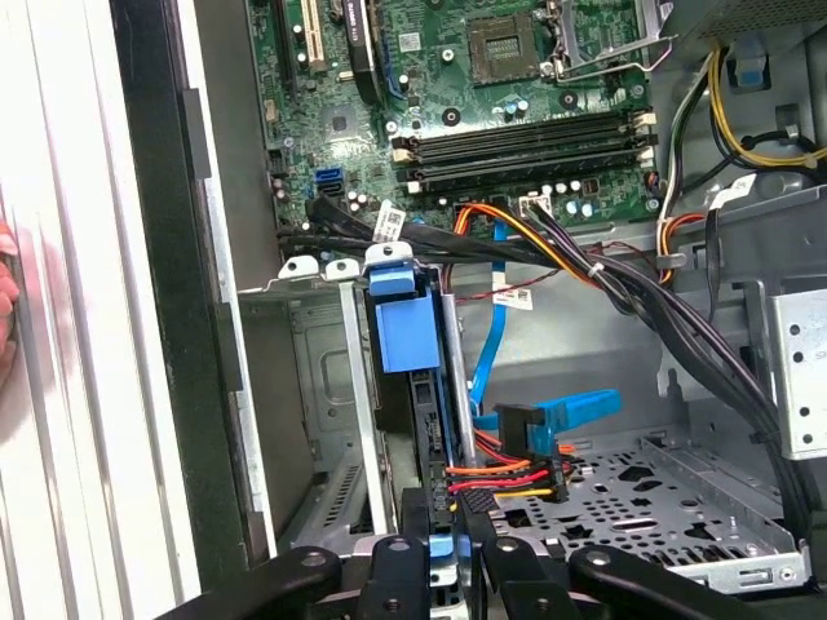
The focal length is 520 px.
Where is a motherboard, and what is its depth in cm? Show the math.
Pixel: (491, 78)
Edge pixels: (262, 114), (651, 114)
Span in the image = 651 − 262 = 389 px
Real span ≈ 24.0 cm
Depth = focal length × real span / span in the image = 520 × 24.0 / 389 = 32.1 cm
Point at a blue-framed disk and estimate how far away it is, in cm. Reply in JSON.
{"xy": [403, 330], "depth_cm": 19.1}
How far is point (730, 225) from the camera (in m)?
0.252
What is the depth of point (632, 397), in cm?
34.5
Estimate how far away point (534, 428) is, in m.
0.205
